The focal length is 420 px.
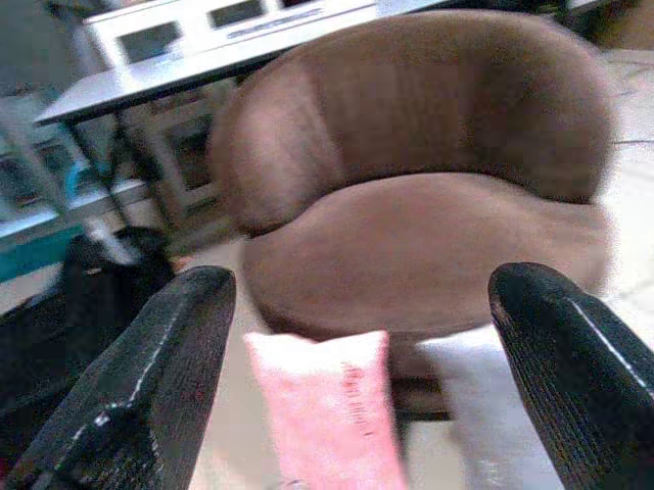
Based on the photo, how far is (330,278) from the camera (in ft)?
2.622

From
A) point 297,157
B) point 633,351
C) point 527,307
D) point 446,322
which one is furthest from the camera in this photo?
point 297,157

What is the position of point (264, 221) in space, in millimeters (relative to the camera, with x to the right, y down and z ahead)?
(-149, -57, 959)

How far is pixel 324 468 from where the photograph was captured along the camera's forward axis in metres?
0.746

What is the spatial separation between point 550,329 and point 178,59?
1530 mm

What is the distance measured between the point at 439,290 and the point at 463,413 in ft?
0.669

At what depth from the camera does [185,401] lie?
70 millimetres

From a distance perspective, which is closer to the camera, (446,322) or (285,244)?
(446,322)

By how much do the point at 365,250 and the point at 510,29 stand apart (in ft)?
1.922

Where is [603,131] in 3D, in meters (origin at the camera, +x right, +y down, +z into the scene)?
(0.529, -0.222, 0.802)

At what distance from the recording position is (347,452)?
72.6cm

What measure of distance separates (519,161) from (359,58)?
447mm

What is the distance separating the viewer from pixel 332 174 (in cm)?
107.1

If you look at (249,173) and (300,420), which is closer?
(300,420)

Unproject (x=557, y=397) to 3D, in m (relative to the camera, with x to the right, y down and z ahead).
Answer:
(0.041, 0.027, 0.074)

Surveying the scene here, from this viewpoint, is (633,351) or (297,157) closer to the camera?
(633,351)

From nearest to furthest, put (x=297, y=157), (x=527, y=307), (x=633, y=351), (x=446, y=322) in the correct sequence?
1. (x=633, y=351)
2. (x=527, y=307)
3. (x=446, y=322)
4. (x=297, y=157)

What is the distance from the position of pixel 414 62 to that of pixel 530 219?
456mm

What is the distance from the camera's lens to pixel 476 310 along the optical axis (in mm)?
687

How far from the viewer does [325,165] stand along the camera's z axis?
1052 mm

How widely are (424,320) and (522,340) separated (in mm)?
629

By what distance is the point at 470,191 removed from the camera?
93.3 centimetres

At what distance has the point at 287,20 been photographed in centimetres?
141.3
